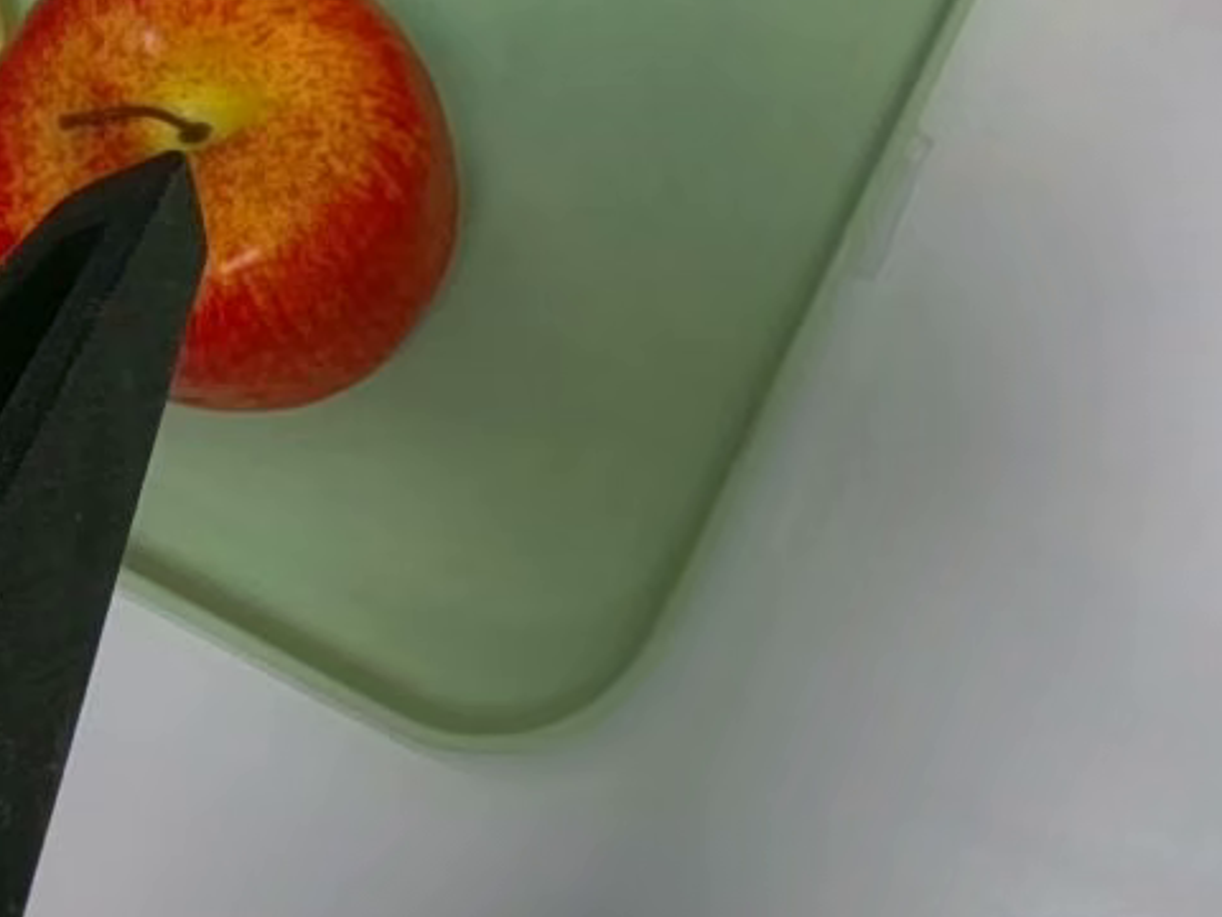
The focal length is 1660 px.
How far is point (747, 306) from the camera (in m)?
0.308
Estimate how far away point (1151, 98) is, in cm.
31.6
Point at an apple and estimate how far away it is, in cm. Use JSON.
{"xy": [204, 44], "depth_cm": 25.9}
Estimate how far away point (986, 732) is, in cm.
28.3
